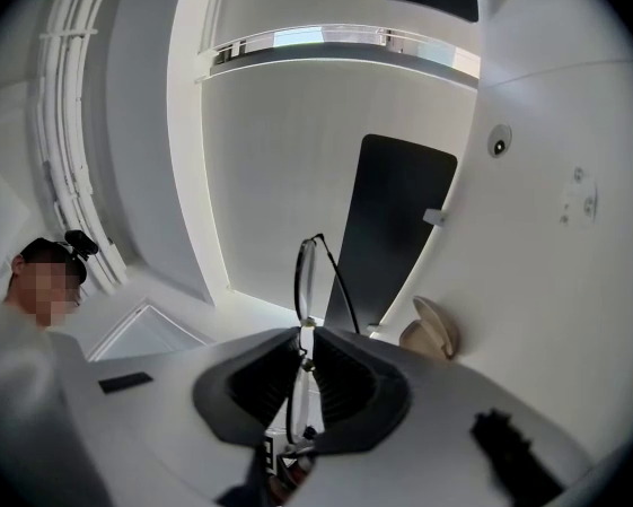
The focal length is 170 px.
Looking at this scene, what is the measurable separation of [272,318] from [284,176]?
2.807 ft

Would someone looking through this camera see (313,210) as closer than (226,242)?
Yes

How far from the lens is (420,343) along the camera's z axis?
0.34 meters

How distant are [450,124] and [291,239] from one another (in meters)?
0.76

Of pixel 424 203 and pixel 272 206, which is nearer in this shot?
pixel 424 203

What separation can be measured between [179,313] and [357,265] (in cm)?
124.4

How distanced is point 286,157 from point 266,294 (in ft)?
2.70

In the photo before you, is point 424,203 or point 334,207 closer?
point 424,203

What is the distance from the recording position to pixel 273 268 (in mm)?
914

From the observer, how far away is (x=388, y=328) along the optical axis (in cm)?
60.3

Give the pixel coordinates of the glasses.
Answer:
[307, 276]

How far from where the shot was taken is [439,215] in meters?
0.38

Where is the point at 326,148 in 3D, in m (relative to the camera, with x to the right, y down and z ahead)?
(0.038, -0.360, 0.523)

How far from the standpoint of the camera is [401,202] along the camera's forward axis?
392 millimetres

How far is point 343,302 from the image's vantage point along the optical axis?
2.133 ft

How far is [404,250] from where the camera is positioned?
0.47 m

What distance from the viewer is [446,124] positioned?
37.5cm

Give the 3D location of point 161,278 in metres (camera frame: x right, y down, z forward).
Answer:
(-1.339, 0.239, 1.163)
